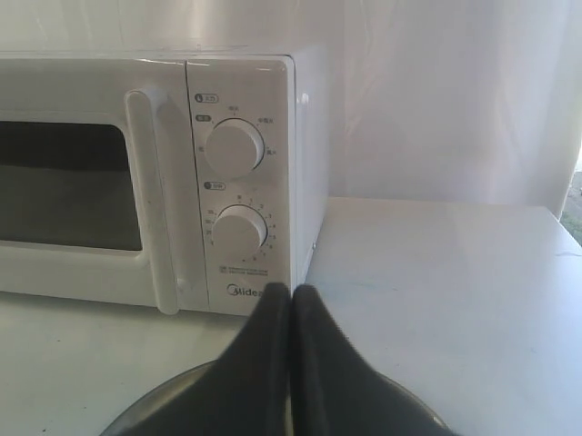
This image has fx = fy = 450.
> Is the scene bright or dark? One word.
Bright
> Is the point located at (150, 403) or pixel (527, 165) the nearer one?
Going with the point located at (150, 403).
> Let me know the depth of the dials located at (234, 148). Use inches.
12.6 inches or so.
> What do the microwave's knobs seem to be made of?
They seem to be made of white plastic.
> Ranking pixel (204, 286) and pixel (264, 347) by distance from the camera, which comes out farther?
Probably pixel (204, 286).
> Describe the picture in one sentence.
A white Midea microwave with two round knobs stands on a pale surface, with a dark gripper and part of a round object in the foreground.
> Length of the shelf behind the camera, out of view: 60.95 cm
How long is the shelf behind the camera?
60.95 cm
